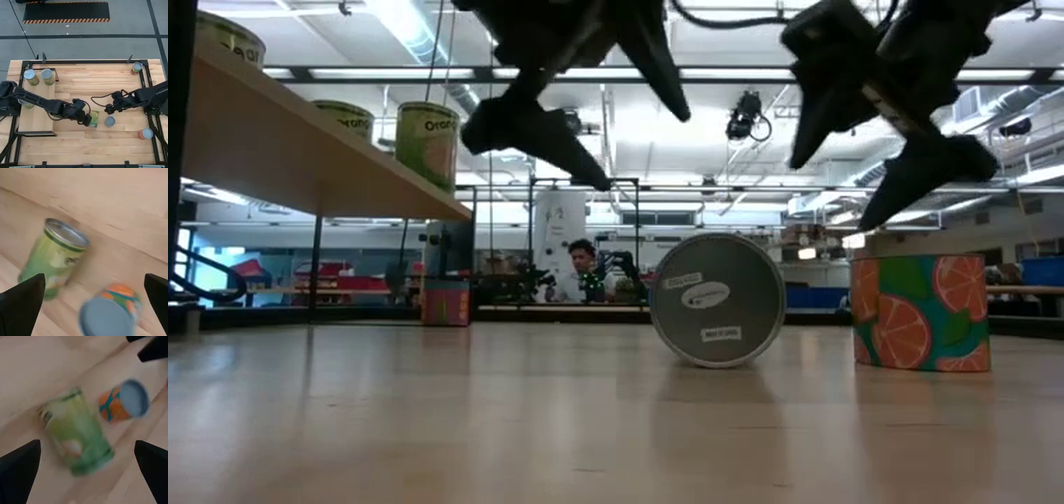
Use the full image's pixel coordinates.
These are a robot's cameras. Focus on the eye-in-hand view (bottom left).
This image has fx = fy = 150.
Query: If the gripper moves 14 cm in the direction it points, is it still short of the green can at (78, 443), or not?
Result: no
